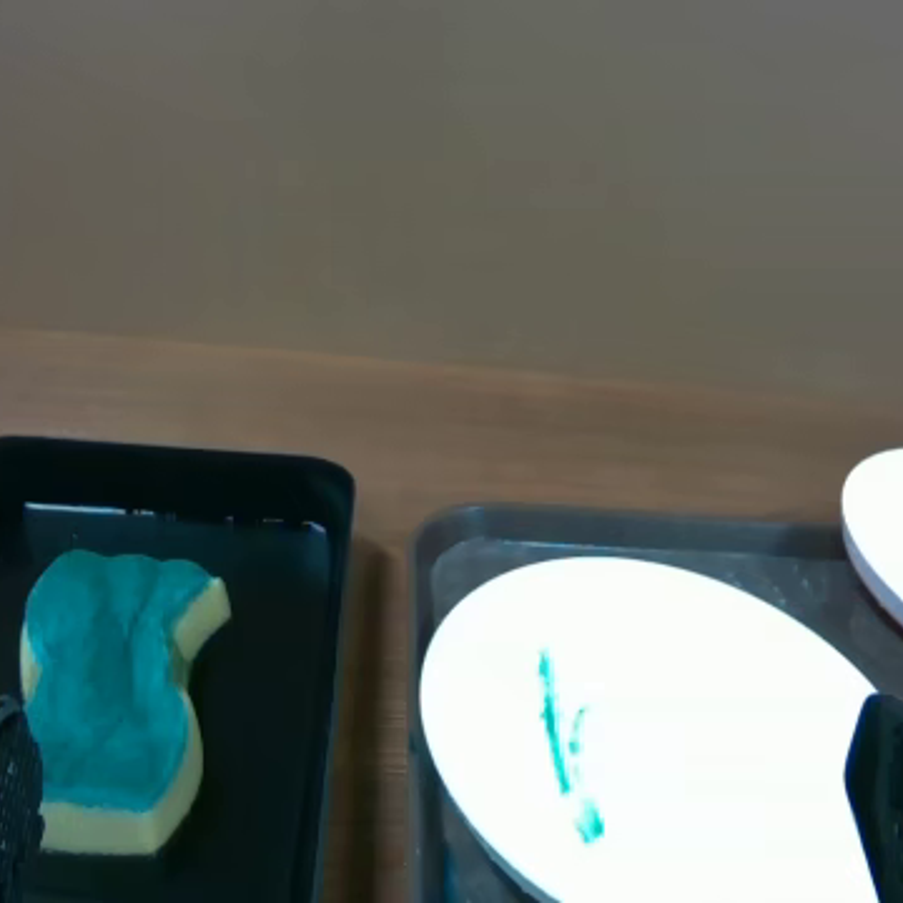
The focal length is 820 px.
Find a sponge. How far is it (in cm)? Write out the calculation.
Pixel: (129, 610)
Endpoints: (22, 689), (195, 719)
Span in the image = √((195 - 22)² + (719 - 689)²) = 176 px
True span ≈ 6.0 cm
Distance = focal length · true span / span in the image = 820 · 6.0 / 176 = 28.0 cm
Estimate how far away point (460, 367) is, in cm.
62.1
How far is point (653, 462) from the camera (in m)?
0.526
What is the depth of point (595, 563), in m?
0.377
